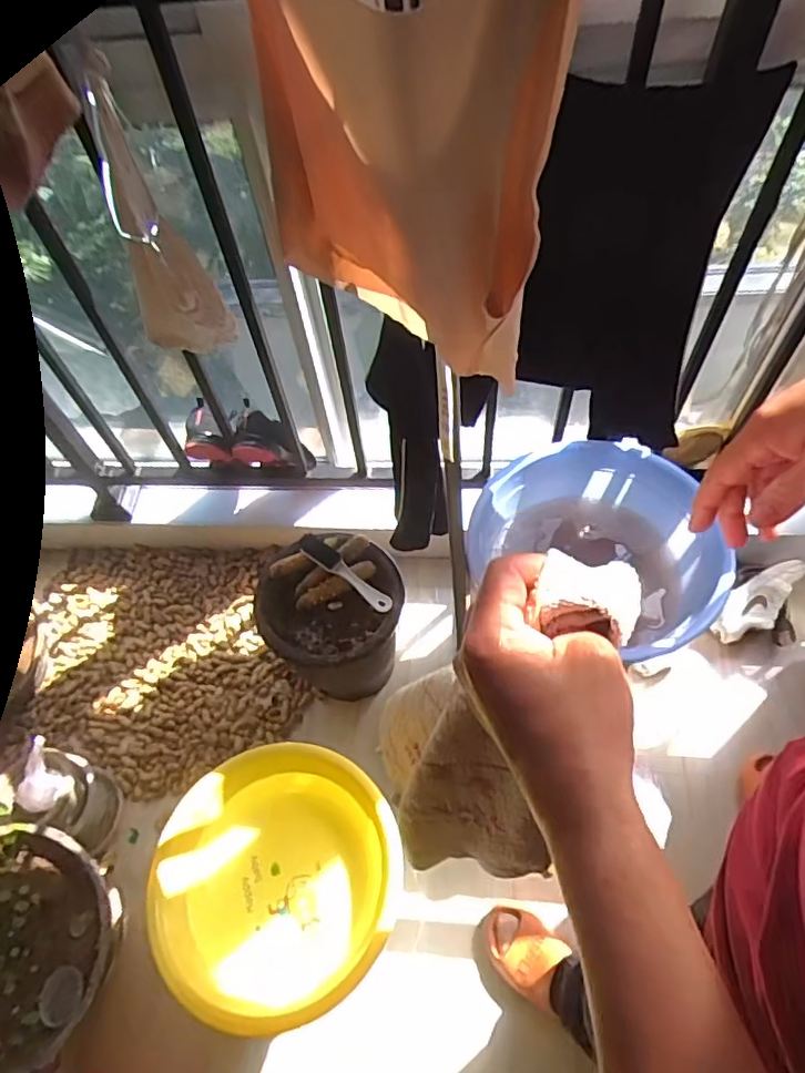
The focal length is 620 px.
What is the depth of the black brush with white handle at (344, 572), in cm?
108.9
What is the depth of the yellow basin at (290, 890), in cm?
90.5
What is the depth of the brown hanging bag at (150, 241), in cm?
82.7
